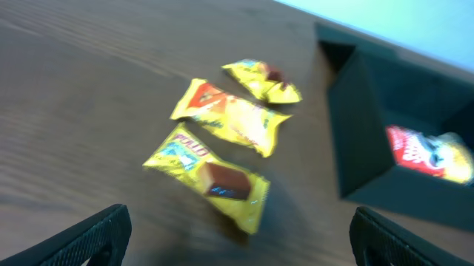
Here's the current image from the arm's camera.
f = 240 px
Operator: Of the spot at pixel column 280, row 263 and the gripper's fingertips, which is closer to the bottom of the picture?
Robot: the spot at pixel column 280, row 263
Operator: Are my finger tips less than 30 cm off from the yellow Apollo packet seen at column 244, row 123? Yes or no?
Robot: yes
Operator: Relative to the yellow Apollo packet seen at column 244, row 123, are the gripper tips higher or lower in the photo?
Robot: lower
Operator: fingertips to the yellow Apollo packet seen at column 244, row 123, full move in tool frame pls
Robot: right: 0.7 cm, down: 2.7 cm, forward: 15.6 cm
